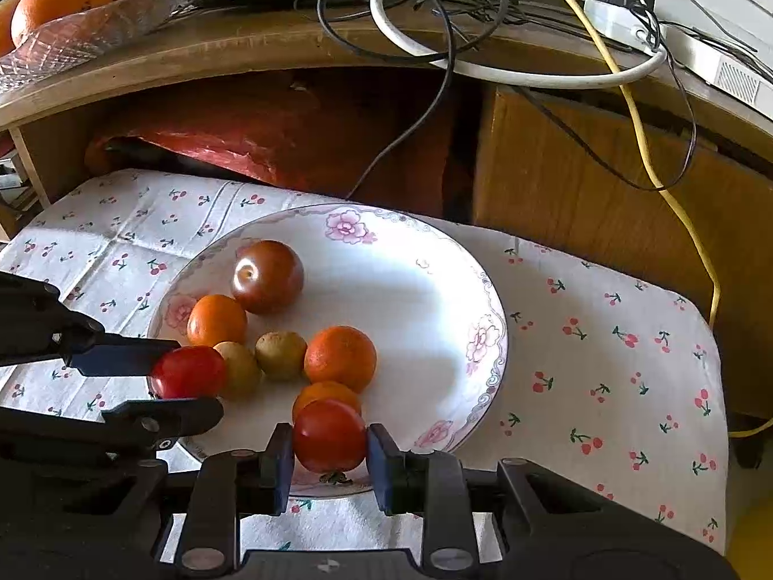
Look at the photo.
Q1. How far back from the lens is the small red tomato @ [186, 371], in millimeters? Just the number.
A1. 176

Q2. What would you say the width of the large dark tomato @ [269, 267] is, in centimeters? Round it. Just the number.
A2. 4

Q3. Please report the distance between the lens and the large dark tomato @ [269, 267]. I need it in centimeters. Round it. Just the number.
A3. 22

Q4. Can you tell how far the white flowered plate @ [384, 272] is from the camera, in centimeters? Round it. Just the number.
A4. 25

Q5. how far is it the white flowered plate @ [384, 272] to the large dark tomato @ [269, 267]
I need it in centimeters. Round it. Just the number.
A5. 7

